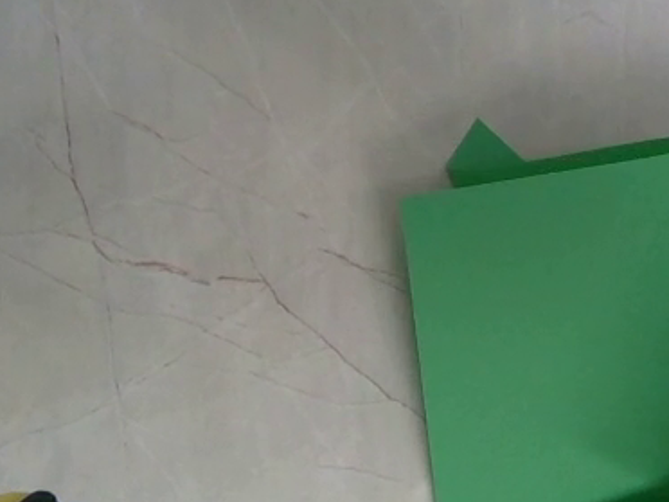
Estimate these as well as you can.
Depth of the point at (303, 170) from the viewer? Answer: approx. 16.2 cm
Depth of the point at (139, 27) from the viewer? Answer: approx. 14.7 cm
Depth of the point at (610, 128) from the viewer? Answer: approx. 19.3 cm
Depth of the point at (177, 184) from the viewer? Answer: approx. 15.3 cm
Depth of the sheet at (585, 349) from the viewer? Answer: approx. 18.1 cm
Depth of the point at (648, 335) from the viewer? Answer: approx. 18.4 cm
